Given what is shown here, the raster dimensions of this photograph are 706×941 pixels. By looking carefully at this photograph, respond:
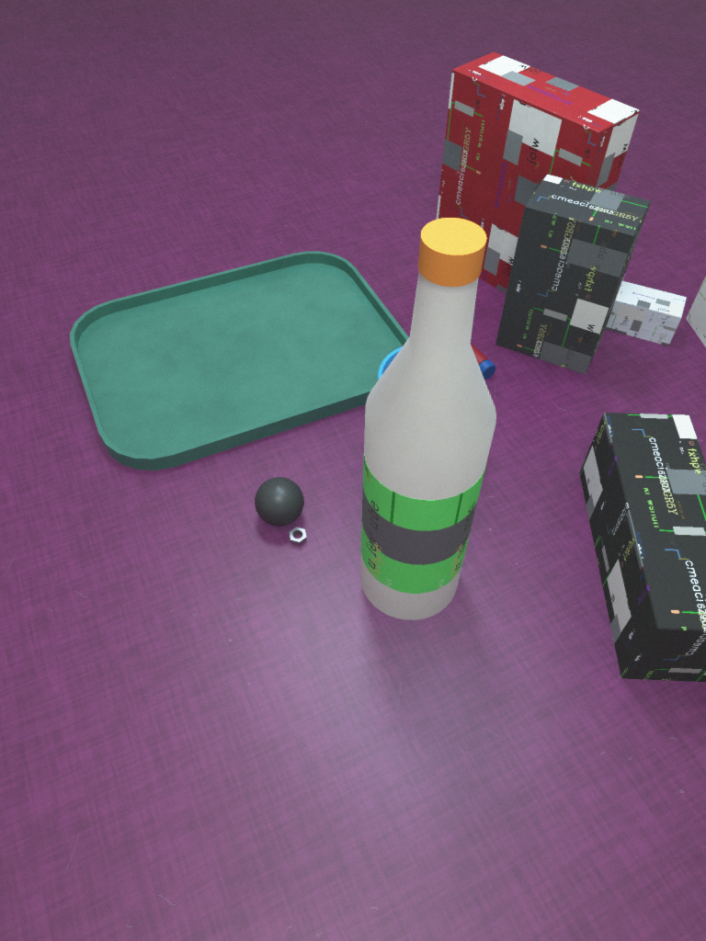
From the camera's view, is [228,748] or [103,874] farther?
[228,748]

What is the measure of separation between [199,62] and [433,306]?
40.88 inches

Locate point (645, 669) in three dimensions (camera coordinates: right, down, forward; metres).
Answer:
(0.202, 0.137, 0.498)

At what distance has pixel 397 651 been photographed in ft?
1.718

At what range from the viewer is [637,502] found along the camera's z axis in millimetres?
514

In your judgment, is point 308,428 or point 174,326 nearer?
point 308,428

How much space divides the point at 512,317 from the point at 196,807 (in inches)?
19.88

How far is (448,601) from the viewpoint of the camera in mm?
543

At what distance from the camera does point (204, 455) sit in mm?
636

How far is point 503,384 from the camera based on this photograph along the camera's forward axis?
699 mm

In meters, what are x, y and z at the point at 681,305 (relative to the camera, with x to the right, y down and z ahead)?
(0.326, -0.164, 0.717)

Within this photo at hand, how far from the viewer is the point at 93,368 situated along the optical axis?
2.312ft

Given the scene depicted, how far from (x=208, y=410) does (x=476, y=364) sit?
0.347 m

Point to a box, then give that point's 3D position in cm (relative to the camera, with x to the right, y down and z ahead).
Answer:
[646,313], at (29.2, -15.6, 71.9)

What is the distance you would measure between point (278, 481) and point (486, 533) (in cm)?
17.5

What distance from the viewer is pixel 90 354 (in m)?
0.717

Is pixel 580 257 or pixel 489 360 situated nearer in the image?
pixel 580 257

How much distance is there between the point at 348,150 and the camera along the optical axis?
3.228 ft
